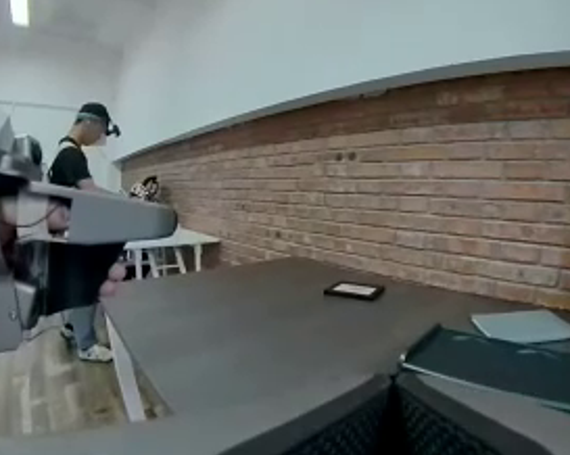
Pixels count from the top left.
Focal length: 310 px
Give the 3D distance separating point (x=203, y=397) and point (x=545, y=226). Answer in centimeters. 84.1 cm
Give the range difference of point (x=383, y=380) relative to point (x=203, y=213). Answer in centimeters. -219.6 cm
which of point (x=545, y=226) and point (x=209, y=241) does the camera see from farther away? point (x=209, y=241)
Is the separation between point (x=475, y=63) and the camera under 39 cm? no
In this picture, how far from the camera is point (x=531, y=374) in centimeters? 28.9 cm
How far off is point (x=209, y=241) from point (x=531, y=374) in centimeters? 192.4 cm
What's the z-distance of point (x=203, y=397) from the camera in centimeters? 44.0 cm
